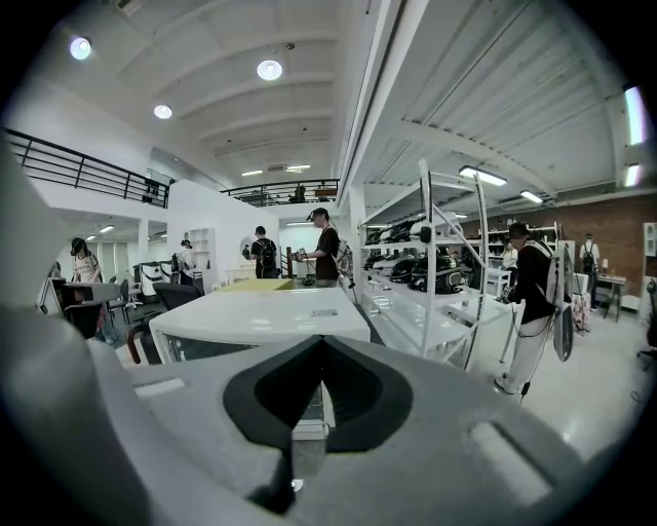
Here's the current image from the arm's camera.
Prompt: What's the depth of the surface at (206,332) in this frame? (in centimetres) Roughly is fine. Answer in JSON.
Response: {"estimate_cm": 20}

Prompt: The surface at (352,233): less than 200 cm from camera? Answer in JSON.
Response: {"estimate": false}

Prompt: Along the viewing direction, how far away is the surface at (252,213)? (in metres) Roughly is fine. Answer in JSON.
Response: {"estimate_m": 3.72}

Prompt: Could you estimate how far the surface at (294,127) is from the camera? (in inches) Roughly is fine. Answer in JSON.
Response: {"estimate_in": 184}

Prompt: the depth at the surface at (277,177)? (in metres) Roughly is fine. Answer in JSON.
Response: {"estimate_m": 7.51}

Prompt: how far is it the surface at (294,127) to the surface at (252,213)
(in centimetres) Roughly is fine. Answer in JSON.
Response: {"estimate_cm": 386}

